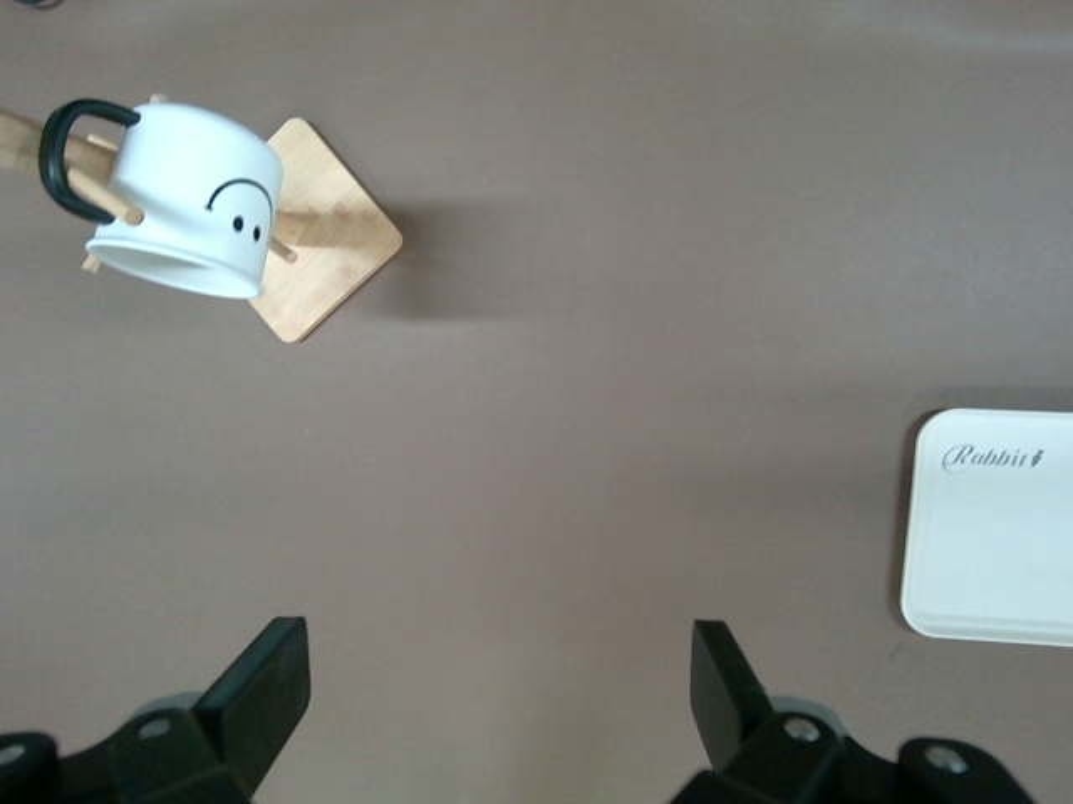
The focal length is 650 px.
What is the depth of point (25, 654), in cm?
72.2
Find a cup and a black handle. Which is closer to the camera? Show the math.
Cup: at (203, 176), depth: about 36.1 cm
Black handle: at (57, 126), depth: about 31.3 cm
Comparison: 31.3 < 36.1
Answer: black handle
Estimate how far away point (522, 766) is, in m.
0.681
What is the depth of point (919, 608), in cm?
61.5
